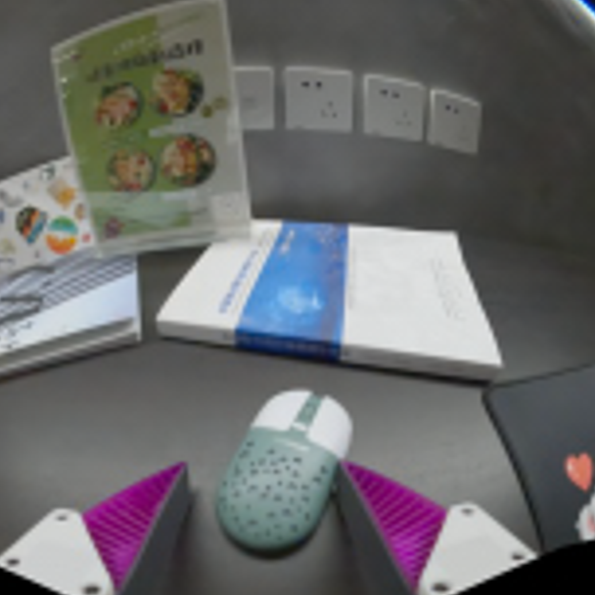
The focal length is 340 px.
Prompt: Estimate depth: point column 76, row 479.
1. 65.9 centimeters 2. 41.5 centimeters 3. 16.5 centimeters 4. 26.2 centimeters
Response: 3

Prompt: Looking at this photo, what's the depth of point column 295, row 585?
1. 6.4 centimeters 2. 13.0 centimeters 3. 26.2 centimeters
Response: 2

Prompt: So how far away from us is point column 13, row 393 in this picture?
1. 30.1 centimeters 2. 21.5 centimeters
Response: 2

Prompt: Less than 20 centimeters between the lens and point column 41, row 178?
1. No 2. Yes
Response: 1

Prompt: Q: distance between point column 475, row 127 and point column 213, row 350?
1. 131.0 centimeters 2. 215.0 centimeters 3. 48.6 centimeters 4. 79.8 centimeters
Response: 3

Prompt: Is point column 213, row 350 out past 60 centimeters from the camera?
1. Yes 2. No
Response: 2

